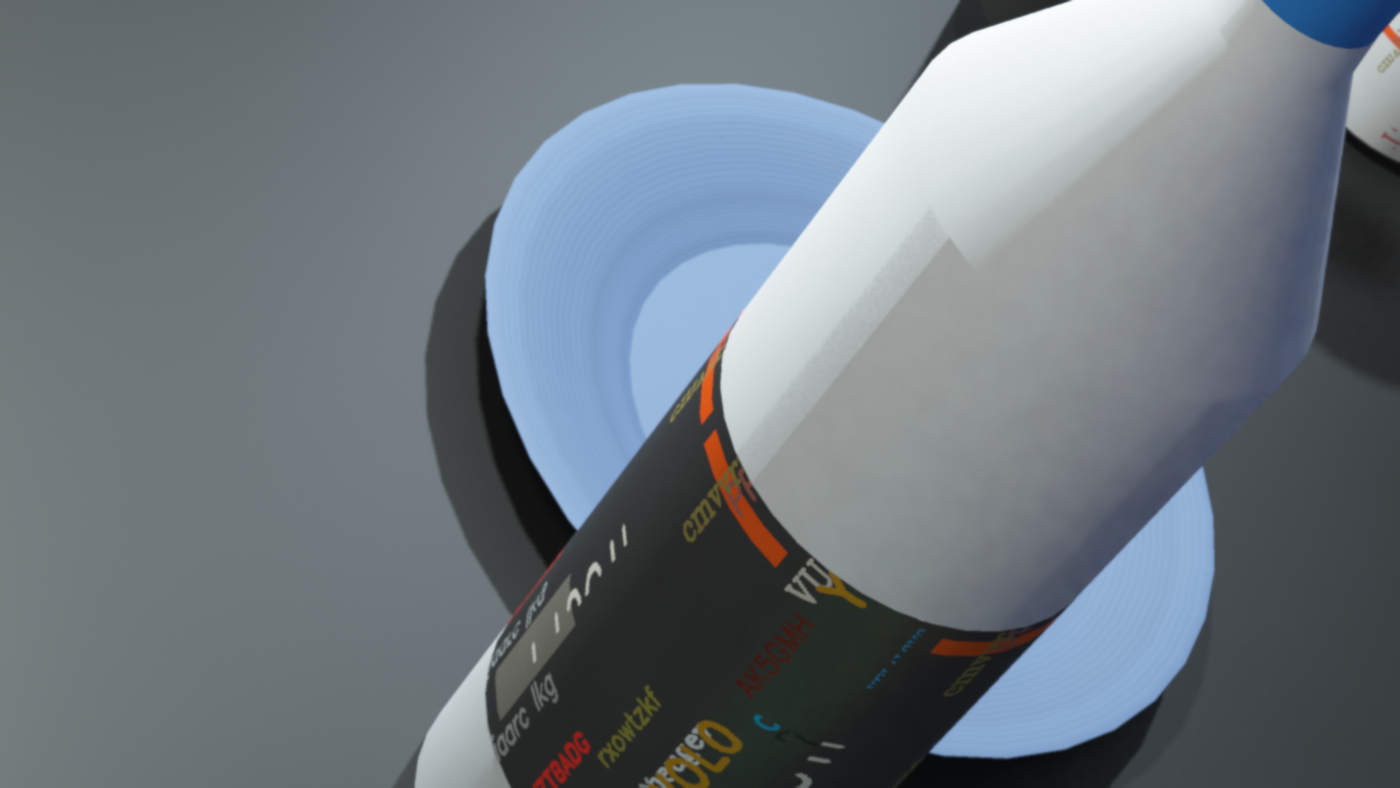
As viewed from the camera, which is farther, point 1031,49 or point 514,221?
point 514,221

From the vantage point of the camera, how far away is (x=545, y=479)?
832mm

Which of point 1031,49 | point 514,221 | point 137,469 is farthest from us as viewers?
point 514,221

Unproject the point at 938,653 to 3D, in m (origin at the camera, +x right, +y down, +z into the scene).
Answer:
(0.047, 0.051, 0.671)

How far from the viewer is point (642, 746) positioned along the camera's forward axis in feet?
2.325

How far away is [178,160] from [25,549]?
134 millimetres

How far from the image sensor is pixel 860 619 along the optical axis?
0.664m

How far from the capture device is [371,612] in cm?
80.5

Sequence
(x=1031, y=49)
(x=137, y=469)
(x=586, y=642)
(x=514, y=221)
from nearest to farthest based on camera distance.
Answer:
(x=1031, y=49) < (x=586, y=642) < (x=137, y=469) < (x=514, y=221)

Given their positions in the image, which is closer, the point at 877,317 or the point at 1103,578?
the point at 877,317

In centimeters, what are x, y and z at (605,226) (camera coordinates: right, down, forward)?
(-2.5, -4.4, 90.4)

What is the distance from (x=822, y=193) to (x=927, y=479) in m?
0.326

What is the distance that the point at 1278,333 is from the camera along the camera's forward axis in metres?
0.620

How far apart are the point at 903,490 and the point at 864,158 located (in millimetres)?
63

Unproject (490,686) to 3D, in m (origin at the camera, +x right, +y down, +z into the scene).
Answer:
(-0.046, 0.064, 0.751)

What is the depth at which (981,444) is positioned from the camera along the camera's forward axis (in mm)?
626

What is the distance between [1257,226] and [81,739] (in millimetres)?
293

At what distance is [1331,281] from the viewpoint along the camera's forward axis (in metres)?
1.055

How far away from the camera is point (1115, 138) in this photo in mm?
599

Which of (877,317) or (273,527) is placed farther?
(273,527)

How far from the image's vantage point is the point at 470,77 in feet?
3.058

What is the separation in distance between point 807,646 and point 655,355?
232 millimetres

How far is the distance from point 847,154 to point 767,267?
0.049m
